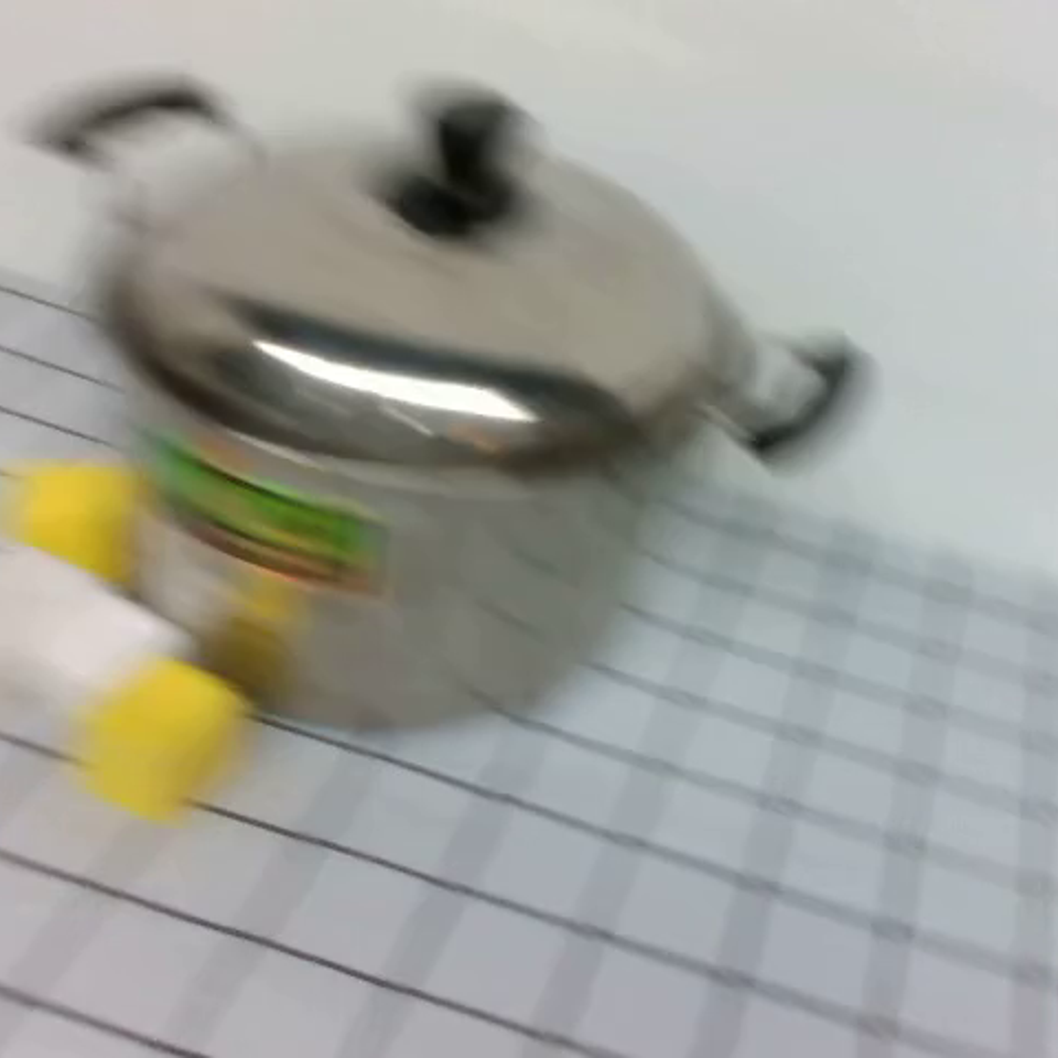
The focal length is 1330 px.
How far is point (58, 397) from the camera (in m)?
0.558
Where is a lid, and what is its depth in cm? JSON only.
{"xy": [393, 303], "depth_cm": 40.1}
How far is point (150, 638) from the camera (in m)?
0.421
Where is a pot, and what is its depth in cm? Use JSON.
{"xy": [426, 362], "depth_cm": 38.7}
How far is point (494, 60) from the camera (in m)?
0.548
